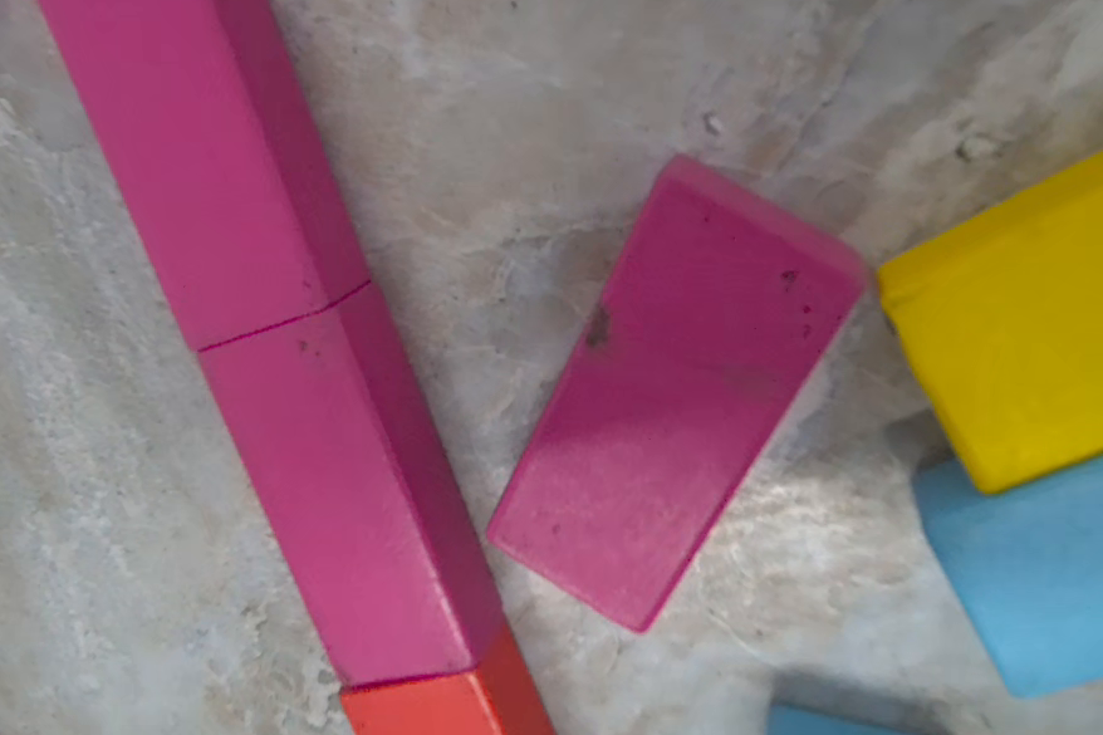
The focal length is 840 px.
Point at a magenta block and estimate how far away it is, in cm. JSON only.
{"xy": [314, 387], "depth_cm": 13.0}
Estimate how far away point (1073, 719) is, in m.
0.129
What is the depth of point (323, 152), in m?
0.131
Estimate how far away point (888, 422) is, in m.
0.124
